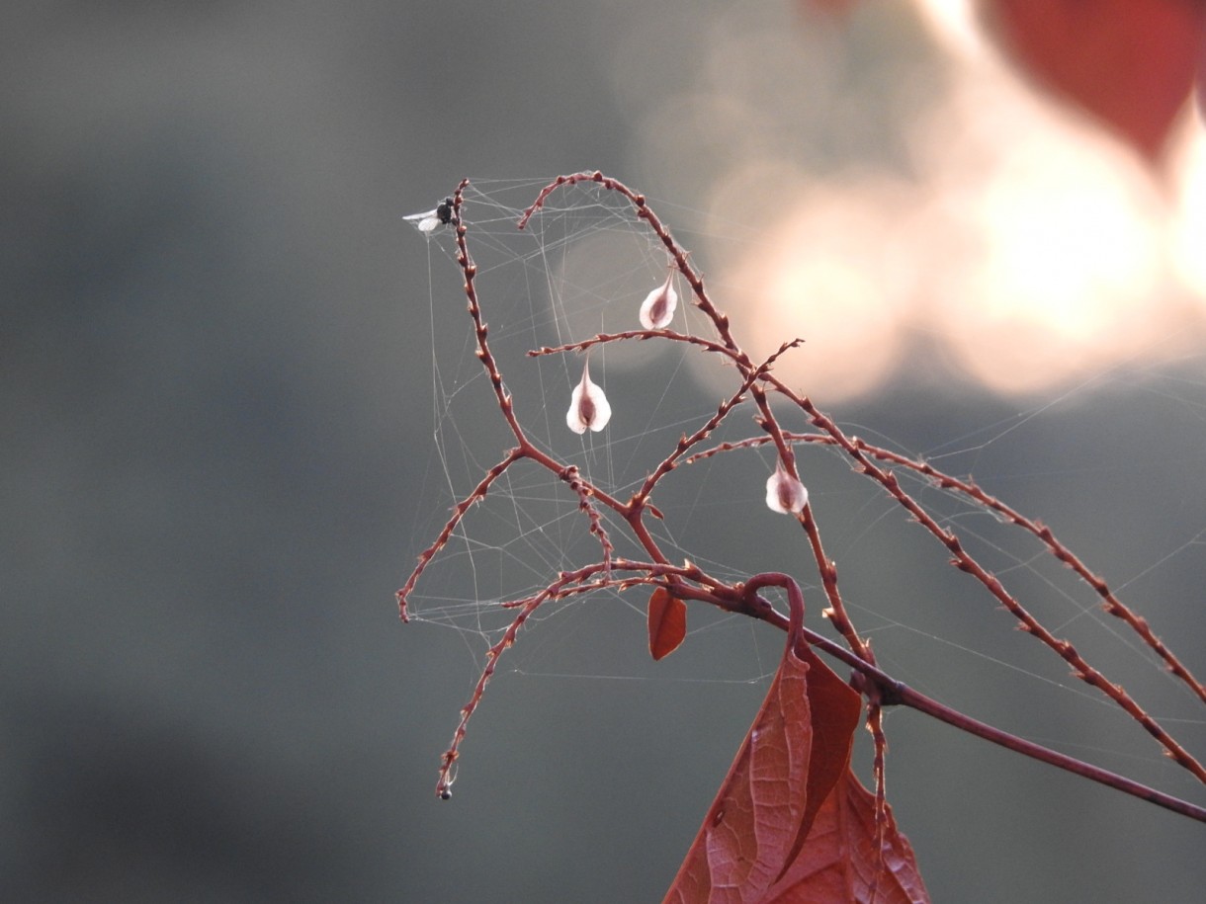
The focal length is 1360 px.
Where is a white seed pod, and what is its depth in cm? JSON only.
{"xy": [587, 405], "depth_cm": 19.8}
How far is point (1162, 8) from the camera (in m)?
0.246
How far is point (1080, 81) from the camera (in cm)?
26.6
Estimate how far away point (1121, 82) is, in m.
0.258
